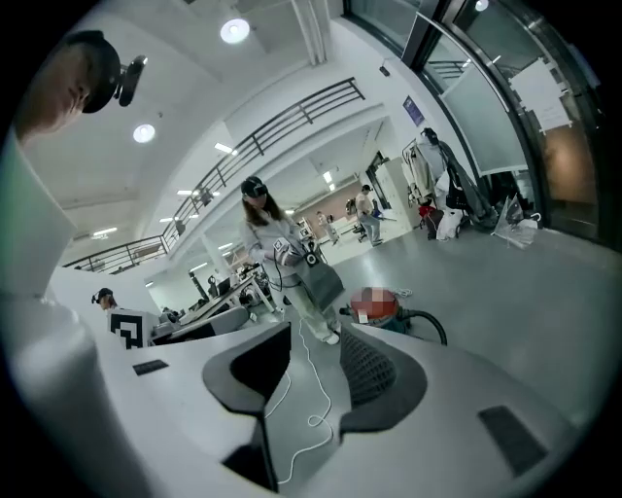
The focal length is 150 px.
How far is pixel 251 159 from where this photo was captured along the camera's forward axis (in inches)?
116.56

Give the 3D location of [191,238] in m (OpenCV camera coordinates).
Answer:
(-3.615, -0.395, 3.570)

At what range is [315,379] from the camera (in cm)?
91.2

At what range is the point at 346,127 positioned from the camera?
7.677ft

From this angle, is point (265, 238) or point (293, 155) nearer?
point (265, 238)

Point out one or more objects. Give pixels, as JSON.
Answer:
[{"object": "hose", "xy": [436, 324]}, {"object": "white cable", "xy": [328, 397]}]

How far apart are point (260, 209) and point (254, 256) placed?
364mm

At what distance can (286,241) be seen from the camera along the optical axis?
918mm

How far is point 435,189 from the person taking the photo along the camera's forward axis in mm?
1670

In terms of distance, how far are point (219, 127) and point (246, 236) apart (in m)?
4.489

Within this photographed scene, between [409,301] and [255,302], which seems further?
[255,302]

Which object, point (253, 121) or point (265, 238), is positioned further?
point (253, 121)

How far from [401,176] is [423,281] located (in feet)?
8.502

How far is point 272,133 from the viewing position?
277.1 centimetres

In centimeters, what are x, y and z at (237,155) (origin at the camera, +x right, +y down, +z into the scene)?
(-188.8, -236.4, 295.8)

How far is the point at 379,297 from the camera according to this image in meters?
0.864

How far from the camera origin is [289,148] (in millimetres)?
2576

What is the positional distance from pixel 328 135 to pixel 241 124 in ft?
7.720
